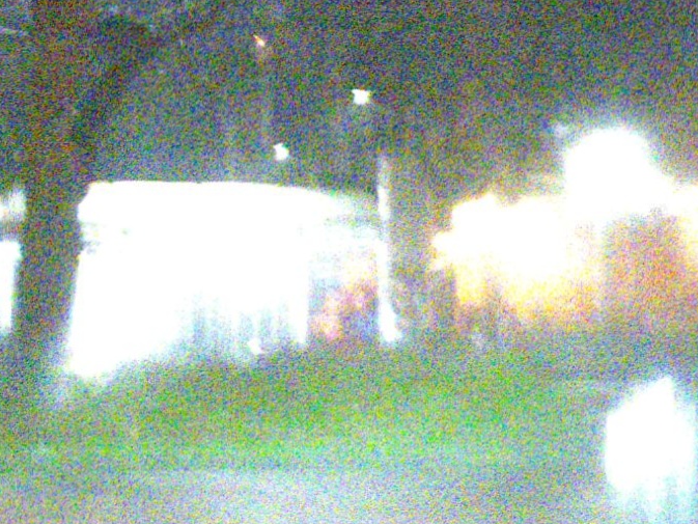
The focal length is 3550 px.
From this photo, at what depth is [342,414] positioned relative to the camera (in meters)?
32.1

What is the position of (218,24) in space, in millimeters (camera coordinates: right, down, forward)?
(-1406, -2535, 38361)

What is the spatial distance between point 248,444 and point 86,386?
5.34 ft

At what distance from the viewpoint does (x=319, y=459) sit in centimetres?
3155

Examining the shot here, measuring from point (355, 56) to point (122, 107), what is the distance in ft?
8.07

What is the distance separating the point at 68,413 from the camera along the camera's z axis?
31976 millimetres

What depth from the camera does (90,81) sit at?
1258 inches

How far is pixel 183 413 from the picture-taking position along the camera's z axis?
3199 centimetres

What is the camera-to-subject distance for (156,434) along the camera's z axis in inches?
1265

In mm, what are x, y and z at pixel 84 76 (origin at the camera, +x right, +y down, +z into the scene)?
(-2374, -1652, 31998)

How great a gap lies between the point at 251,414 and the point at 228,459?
63 cm

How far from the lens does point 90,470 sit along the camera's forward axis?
3139cm

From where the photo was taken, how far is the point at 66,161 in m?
32.0

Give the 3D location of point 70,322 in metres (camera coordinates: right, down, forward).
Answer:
(-2.51, 0.53, 32.00)

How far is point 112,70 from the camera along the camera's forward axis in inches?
1258

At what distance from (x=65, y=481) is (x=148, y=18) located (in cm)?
632

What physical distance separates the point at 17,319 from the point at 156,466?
1807mm

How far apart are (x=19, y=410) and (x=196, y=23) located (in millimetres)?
6106
